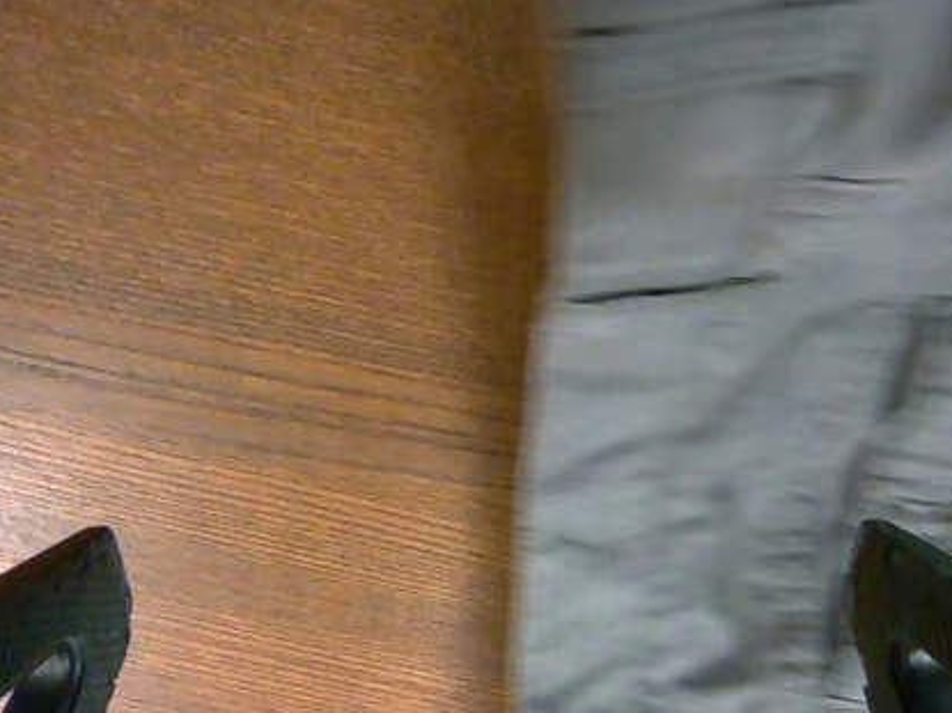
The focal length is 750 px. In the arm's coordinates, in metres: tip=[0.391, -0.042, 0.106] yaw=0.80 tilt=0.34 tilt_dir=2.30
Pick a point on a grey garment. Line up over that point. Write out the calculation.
Grey garment: pixel (882, 322)
Going straight down, the gripper lands at: (479, 374)
Error right in the image ≈ 0.116 m
Error up in the image ≈ 0.015 m
Image right, in the arm's axes = (cos(yaw), sin(yaw)) = (cos(0.80), sin(0.80)) = (0.697, 0.717)
Image up, in the arm's axes = (-sin(yaw), cos(yaw)) = (-0.717, 0.697)
Move = error right × image right + error up × image up = 0.116 × (0.697, 0.717) + 0.015 × (-0.717, 0.697) = (0.070, 0.094) m
Target = tip + move = (0.391, -0.042) + (0.070, 0.094) = (0.461, 0.052) m
Length of the move = √(0.070² + 0.094²) = 0.117 m
Lined up to begin with (within 0.02 m)? 0.117 ≥ 0.02, so no
